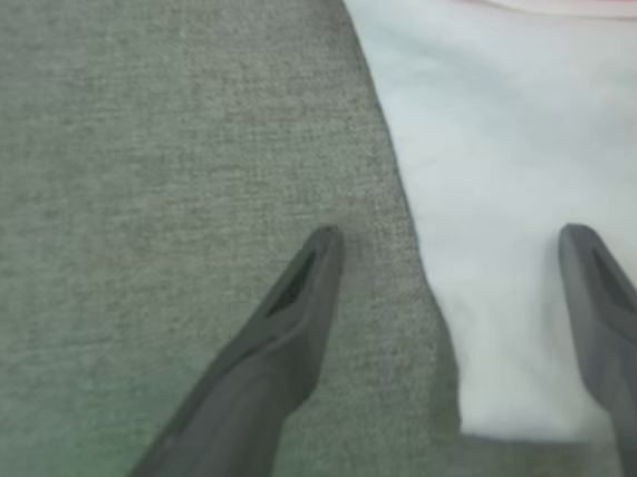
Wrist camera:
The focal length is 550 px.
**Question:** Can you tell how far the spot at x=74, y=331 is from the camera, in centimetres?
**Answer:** 10.9 cm

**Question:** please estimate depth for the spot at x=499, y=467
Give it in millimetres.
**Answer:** 98 mm

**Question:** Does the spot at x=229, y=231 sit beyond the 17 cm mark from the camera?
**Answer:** No

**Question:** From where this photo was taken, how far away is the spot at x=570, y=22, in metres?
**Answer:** 0.106 m

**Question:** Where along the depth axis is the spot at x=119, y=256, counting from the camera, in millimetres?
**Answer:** 111 mm

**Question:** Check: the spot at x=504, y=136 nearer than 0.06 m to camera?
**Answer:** No

